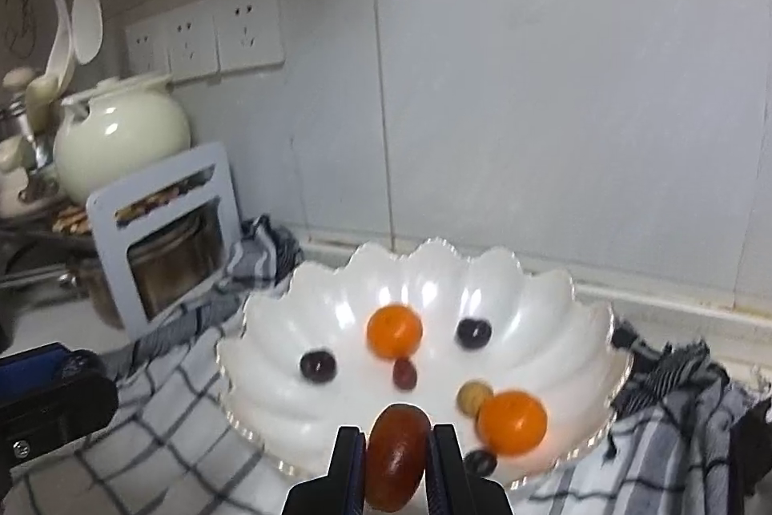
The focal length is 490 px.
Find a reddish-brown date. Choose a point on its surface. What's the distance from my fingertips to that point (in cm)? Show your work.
Where the fingertips would meet: pixel (399, 442), depth ≈ 12.9 cm
Reddish-brown date: pixel (396, 456), depth ≈ 11.7 cm
Forward = object depth − fingertip depth = 11.7 − 12.9 = -1.2 cm
Right of the fingertips ≈ -0.1 cm
Down from the fingertips ≈ 0.1 cm
Total distance = √(forward² + right² + down²) = √((-1.2)² + (-0.1)² + 0.1²) = 1.2 cm
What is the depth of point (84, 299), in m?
0.564
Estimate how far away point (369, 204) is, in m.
0.490
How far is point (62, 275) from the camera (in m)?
0.500
